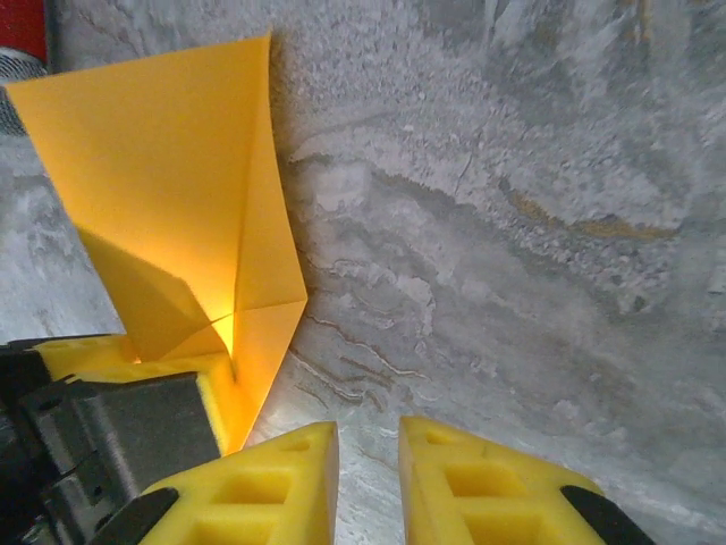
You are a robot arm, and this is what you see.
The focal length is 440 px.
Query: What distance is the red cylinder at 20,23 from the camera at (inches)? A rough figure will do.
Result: It's about 11 inches away.
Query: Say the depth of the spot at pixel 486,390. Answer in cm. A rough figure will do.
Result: Around 12 centimeters.
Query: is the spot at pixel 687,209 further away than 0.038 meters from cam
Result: yes
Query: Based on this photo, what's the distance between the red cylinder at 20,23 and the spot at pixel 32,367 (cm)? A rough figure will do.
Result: Around 23 centimeters.
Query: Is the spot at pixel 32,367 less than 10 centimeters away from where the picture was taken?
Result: no
